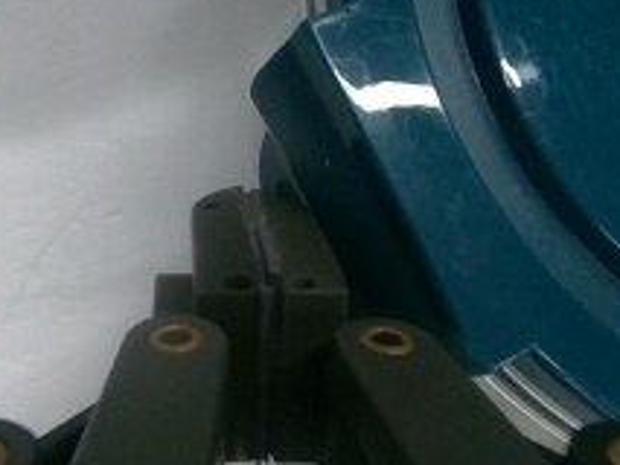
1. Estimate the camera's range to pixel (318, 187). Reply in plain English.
I'd say 3.9 in.
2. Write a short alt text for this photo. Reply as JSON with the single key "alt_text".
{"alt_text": "Dark robot gripper with its fingers together beside a glossy teal object on a pale grey surface"}
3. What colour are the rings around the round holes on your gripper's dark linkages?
Brassy gold
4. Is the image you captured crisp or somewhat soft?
Somewhat soft
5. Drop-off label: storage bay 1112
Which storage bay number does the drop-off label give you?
The label gives storage bay 1112.
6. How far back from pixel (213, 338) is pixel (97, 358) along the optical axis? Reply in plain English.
2.0 in.
